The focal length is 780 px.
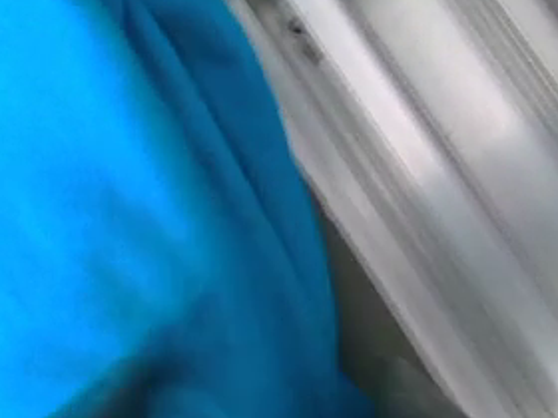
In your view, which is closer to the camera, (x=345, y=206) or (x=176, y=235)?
(x=176, y=235)

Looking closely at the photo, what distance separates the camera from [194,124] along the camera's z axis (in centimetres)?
14.0

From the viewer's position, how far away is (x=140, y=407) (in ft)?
0.440

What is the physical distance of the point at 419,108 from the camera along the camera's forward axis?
16.1 cm

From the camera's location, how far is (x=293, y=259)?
0.146 meters

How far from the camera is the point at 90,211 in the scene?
0.462 feet

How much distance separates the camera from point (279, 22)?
0.163 metres

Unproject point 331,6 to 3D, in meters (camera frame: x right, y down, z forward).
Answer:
(0.011, -0.041, 0.162)

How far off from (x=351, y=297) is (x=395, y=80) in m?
0.045

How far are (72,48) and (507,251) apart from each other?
0.089 m

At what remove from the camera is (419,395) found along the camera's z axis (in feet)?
0.396

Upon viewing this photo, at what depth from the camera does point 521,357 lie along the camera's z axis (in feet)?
0.480

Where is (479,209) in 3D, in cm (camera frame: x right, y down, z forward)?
(3.9, 0.0, 15.3)

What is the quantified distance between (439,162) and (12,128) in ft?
0.266

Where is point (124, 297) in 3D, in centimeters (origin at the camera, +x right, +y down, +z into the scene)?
(-2.8, 1.6, 13.9)

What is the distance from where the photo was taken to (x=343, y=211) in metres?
0.158

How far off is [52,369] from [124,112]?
5.1 cm

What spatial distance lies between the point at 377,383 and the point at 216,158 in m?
0.053

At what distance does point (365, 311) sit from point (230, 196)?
38 millimetres
